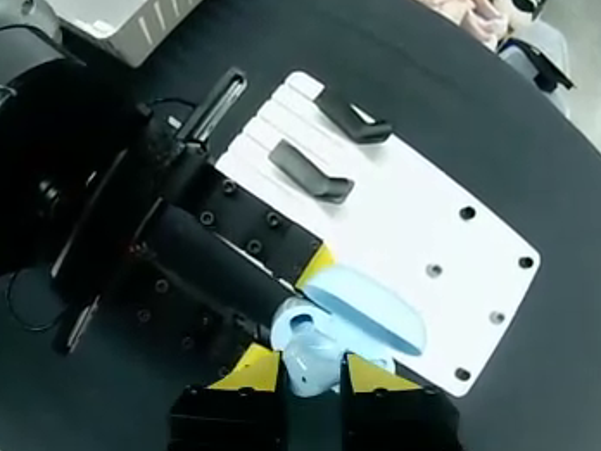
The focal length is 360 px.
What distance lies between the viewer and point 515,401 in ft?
0.95

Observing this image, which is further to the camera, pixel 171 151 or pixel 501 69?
pixel 501 69

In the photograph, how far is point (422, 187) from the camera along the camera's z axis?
0.30m

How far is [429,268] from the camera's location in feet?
0.97

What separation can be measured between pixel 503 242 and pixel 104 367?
384 millimetres

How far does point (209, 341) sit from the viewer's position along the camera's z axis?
130 mm

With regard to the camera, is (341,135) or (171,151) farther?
(341,135)

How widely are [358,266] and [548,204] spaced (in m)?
0.22

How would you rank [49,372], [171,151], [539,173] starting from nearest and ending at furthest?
[171,151] → [49,372] → [539,173]

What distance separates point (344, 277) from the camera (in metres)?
0.12

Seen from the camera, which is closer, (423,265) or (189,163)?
(189,163)

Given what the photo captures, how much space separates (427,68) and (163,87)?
0.26 m

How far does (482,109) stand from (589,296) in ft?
0.80

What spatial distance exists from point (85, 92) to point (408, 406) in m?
0.12

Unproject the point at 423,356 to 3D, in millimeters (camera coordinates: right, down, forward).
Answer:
(105, 114, 286)

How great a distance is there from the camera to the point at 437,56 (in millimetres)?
331

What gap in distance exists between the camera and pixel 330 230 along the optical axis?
0.29m

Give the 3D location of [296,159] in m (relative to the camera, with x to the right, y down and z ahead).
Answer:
(-0.003, -0.050, 0.274)

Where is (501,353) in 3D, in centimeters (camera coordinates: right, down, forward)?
(19.1, 12.4, 29.6)

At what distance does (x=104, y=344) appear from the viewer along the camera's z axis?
28.0 centimetres

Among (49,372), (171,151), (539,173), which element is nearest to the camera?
(171,151)

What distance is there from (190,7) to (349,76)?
0.18m

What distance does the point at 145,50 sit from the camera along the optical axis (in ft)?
1.00
